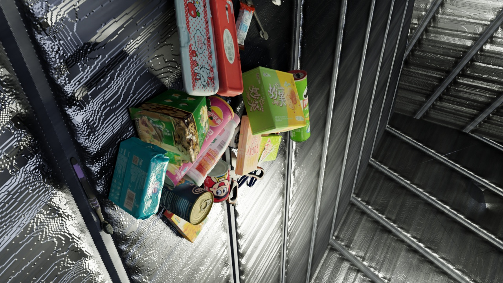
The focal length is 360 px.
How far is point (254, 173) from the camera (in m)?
1.094
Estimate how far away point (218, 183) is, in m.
0.869
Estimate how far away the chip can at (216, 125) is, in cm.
75.5
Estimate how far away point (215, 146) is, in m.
0.795
